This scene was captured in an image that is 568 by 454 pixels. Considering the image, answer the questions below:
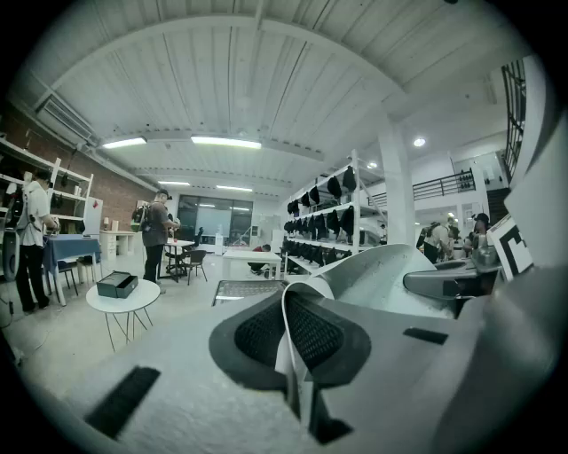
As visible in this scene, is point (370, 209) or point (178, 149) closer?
point (370, 209)

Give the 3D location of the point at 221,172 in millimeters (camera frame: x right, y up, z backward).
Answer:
(-1985, 1690, -3852)

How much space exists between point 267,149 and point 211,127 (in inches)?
44.05

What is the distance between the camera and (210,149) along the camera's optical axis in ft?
8.569

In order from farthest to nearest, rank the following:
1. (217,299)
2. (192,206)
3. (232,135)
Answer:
(192,206) > (232,135) > (217,299)

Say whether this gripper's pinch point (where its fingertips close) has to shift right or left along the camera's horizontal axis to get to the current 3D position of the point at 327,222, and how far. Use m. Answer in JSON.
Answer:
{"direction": "right", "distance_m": 0.469}

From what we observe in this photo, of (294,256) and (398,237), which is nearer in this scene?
(398,237)

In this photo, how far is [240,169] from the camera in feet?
12.151

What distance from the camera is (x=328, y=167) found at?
315.1 cm

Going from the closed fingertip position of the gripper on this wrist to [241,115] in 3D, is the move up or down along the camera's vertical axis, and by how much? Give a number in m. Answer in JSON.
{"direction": "up", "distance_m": 1.801}

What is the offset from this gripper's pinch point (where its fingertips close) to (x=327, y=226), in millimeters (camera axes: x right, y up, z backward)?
(471, 44, -1315)

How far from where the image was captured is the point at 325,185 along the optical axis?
6.121 feet

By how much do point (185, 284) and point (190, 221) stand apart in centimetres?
351.9

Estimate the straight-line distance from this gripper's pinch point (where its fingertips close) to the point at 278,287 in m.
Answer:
1.054

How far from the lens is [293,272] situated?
3602 millimetres

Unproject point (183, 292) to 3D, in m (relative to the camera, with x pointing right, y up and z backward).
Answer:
(-1.687, -1.117, -1.792)

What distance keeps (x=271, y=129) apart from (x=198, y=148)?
1.823m

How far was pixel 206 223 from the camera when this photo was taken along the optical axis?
4.915 metres

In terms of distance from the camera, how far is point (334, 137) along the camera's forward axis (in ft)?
6.987

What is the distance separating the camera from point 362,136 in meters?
1.930

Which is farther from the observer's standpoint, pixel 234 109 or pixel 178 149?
pixel 178 149

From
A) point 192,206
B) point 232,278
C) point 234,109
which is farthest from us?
point 192,206

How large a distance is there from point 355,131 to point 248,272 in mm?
3904

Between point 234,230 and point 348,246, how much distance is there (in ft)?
15.748

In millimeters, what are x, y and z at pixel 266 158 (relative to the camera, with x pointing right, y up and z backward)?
(-426, 1647, -3045)

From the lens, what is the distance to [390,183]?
1227 mm

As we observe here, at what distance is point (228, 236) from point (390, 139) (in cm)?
551.2
